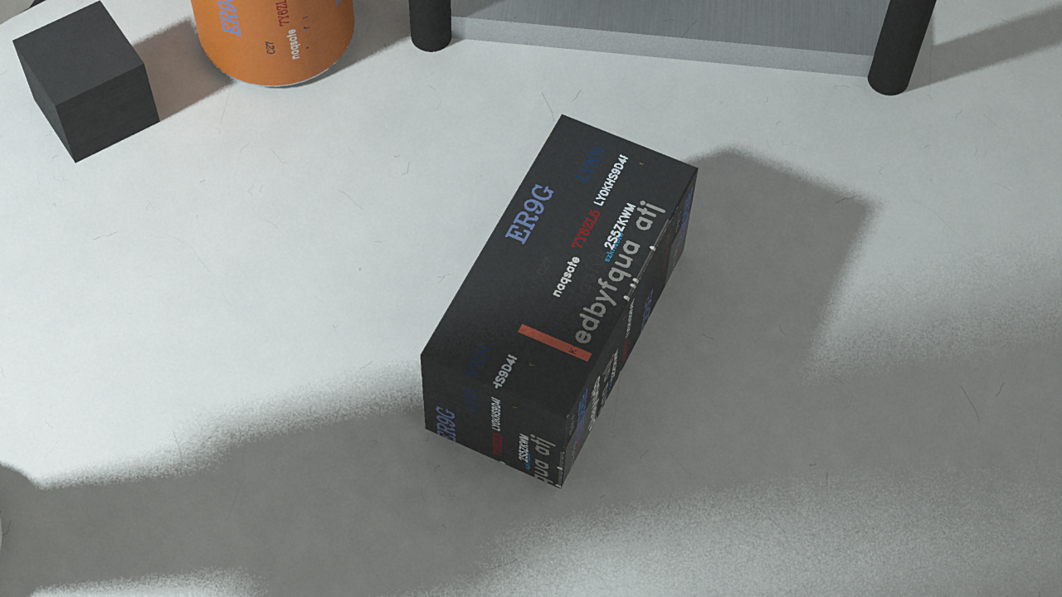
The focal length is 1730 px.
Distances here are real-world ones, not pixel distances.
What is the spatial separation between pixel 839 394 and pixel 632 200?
12.4cm

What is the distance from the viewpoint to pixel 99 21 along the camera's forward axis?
30.56 inches

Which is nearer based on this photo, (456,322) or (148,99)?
(456,322)

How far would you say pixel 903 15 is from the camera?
770 mm

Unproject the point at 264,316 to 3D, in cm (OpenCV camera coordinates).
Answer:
(-11.5, 0.8, 75.0)

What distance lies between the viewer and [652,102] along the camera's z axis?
2.668ft

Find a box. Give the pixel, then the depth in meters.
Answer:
(557, 300), 0.681 meters

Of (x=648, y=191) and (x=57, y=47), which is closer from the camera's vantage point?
(x=648, y=191)

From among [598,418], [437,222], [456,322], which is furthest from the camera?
[437,222]

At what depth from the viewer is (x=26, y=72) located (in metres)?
0.782

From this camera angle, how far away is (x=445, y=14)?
807mm

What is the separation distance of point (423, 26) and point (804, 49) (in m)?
0.178

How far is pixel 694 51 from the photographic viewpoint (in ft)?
2.692

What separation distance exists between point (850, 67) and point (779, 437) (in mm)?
197

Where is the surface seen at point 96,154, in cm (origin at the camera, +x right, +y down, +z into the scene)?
(-19.8, -6.6, 79.2)

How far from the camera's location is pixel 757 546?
70.0cm

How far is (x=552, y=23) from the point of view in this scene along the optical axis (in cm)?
81.6
